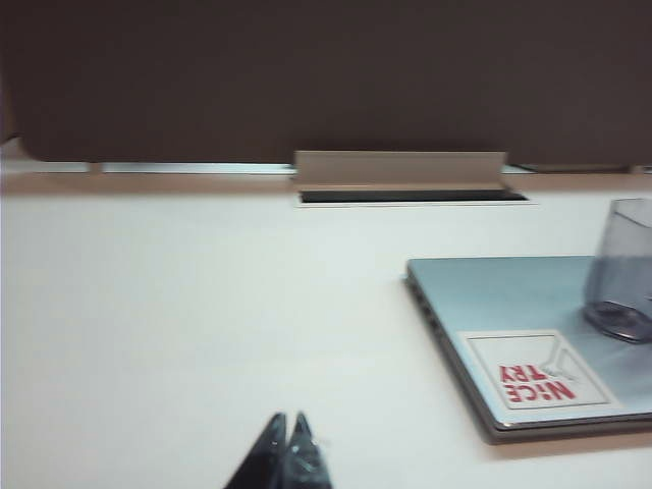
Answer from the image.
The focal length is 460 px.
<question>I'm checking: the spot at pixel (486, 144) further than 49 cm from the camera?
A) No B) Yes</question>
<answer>B</answer>
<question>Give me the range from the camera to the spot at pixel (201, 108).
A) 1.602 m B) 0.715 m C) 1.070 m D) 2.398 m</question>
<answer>B</answer>
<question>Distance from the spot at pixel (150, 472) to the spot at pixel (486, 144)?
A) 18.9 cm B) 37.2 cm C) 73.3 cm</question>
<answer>C</answer>
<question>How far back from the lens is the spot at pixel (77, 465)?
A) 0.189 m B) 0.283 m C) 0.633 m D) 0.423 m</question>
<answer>B</answer>
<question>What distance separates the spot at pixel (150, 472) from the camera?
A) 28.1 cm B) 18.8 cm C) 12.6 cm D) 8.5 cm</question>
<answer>A</answer>
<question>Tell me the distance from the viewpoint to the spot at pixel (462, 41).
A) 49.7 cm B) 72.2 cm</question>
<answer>B</answer>
